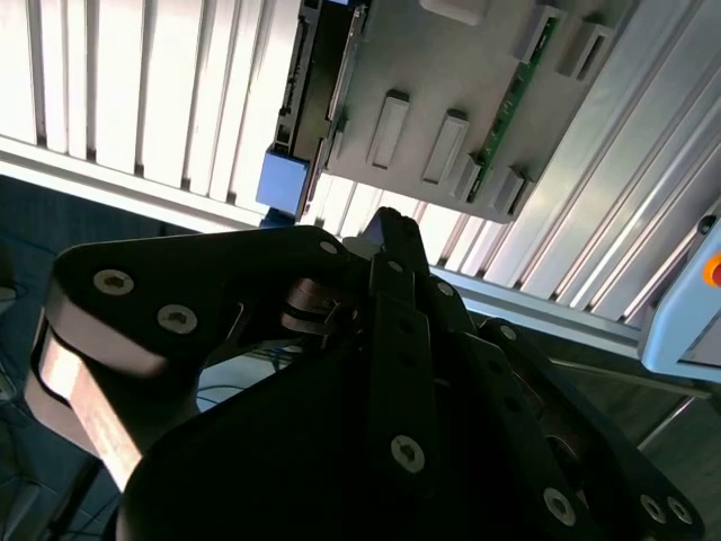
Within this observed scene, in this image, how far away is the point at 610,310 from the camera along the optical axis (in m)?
0.438

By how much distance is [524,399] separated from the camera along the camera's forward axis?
8.3 cm

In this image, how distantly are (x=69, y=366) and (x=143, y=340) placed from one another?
2.0 centimetres

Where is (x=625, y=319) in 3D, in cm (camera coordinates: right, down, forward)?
(26.9, 5.2, 44.6)

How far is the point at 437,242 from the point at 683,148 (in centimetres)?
20.8

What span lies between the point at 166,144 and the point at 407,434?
1.193 feet

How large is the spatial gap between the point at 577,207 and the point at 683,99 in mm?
107

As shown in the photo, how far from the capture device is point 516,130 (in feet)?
1.126

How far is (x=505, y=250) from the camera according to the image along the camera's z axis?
408mm

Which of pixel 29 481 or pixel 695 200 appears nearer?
pixel 695 200

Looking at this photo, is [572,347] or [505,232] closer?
[505,232]

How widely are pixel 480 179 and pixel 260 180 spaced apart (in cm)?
19.2

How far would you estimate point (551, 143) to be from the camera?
0.350m

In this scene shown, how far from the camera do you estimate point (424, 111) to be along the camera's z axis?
33.5 cm

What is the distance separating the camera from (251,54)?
327 mm

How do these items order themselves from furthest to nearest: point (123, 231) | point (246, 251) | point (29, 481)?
point (29, 481) > point (123, 231) > point (246, 251)

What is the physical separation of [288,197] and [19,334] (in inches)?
73.82

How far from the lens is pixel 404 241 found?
0.466 ft

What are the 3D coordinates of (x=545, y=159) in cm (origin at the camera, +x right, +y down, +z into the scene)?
(15.0, -8.7, 35.7)

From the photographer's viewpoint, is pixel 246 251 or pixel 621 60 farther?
pixel 621 60

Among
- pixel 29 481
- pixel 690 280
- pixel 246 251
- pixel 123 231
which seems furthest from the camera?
pixel 29 481

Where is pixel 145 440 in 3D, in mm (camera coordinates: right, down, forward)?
(-34, 27, 70)

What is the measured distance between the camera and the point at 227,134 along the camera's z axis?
0.359 metres
